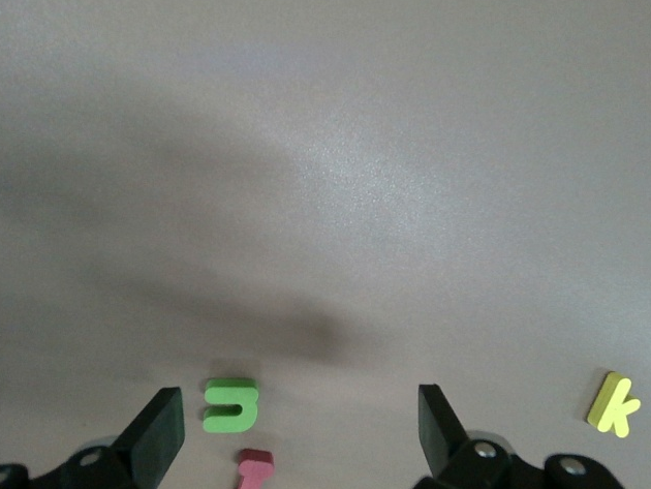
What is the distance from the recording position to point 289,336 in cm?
18.7

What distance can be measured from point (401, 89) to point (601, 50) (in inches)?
3.97

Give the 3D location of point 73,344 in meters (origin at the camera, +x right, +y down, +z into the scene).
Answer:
(-0.109, 0.043, 0.171)

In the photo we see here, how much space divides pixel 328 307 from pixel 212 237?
6.2 cm

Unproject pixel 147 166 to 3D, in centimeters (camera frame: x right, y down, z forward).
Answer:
(-7.3, -3.2, 16.3)

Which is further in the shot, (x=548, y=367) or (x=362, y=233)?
(x=548, y=367)

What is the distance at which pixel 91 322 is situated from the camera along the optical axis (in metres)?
0.171

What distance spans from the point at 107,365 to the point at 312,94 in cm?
14.8

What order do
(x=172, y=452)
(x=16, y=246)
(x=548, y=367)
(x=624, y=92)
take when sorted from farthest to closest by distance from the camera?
1. (x=548, y=367)
2. (x=624, y=92)
3. (x=16, y=246)
4. (x=172, y=452)

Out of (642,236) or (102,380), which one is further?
(642,236)

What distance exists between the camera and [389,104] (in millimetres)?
175

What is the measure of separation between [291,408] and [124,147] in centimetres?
14.0

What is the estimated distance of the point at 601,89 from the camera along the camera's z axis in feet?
0.625

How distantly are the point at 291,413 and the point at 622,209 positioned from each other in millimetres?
198

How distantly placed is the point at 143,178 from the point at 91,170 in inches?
0.78

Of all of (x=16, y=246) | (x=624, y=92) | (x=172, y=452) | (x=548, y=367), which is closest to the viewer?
(x=172, y=452)

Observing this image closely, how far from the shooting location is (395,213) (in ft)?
0.606

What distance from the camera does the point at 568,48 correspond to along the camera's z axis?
0.604 ft

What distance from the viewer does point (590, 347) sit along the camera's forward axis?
217 mm

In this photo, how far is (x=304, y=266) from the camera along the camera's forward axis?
0.597 ft

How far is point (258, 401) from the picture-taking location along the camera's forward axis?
0.625ft

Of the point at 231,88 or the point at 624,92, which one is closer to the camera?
the point at 231,88

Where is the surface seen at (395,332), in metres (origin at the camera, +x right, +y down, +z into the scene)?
(0.034, 0.043, 0.196)
